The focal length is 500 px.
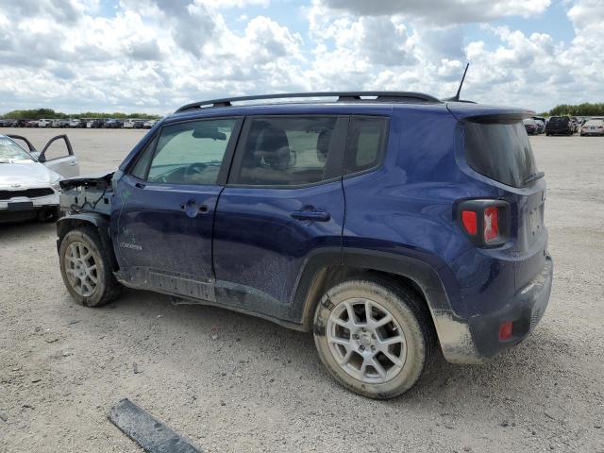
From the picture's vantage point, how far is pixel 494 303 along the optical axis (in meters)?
2.64

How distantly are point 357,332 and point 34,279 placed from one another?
394 centimetres

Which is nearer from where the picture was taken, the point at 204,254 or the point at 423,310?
the point at 423,310

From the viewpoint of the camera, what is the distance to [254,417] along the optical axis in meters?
2.85

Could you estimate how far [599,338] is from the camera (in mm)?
3770

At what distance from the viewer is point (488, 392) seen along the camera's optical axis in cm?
311

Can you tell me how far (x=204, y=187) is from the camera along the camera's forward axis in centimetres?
358

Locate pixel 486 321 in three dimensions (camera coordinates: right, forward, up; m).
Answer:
(0.98, 2.65, -0.50)

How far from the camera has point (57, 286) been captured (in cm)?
509

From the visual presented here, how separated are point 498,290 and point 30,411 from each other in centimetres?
274

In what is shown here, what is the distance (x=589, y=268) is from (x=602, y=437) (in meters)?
3.21

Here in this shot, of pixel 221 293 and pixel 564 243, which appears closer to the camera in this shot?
pixel 221 293

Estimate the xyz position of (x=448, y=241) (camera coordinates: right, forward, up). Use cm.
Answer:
(77, 262, -8)

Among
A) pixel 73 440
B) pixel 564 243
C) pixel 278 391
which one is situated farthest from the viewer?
pixel 564 243

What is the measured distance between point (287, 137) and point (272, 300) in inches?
42.5

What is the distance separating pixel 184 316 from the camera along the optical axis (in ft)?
14.1

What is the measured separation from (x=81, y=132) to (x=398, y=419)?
53628 mm

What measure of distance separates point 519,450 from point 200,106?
3.19 m

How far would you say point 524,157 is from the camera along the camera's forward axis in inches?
122

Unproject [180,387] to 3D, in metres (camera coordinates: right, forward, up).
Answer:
(-0.77, 3.16, -1.02)

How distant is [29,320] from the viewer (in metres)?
4.22

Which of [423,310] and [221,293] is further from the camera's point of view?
[221,293]

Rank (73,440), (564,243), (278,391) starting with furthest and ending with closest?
(564,243)
(278,391)
(73,440)
